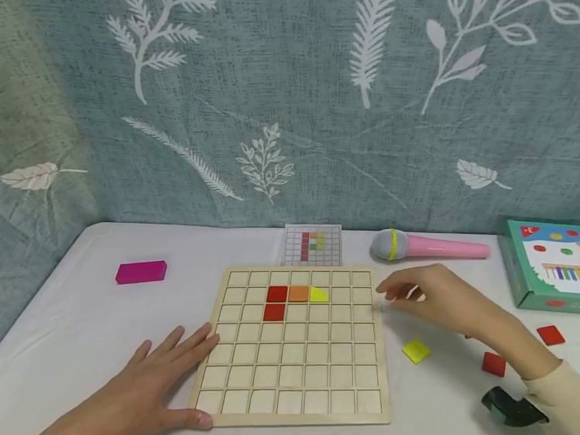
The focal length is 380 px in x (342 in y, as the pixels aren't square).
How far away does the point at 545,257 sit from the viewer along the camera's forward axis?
49.4 centimetres

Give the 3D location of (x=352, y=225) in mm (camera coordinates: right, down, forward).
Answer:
(104, 15, 629)

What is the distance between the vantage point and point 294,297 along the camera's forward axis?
531mm

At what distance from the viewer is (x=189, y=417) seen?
421mm

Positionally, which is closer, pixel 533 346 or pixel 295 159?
pixel 533 346

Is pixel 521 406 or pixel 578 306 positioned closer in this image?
pixel 521 406

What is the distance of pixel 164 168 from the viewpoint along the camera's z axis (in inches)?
22.00

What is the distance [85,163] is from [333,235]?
0.376 m

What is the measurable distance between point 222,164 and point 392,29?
0.936ft

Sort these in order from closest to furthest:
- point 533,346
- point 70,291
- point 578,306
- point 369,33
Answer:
point 533,346 < point 369,33 < point 578,306 < point 70,291

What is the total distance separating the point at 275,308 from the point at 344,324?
9.4 centimetres

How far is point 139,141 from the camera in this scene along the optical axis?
53.0 centimetres

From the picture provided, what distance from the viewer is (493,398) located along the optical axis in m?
0.375

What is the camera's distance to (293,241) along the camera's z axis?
1.989 ft

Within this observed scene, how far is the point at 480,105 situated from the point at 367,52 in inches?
6.03

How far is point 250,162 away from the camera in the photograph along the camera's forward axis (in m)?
0.528

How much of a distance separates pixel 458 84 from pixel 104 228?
0.569 metres

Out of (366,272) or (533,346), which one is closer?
(533,346)

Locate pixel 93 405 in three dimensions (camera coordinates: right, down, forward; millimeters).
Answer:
(-173, 187, 382)

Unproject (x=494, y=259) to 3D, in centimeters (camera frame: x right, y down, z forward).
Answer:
(31.4, 7.2, 55.5)

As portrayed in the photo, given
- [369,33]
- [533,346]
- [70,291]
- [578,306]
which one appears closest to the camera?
[533,346]

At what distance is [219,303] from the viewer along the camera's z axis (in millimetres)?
534

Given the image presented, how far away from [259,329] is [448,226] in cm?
34.3
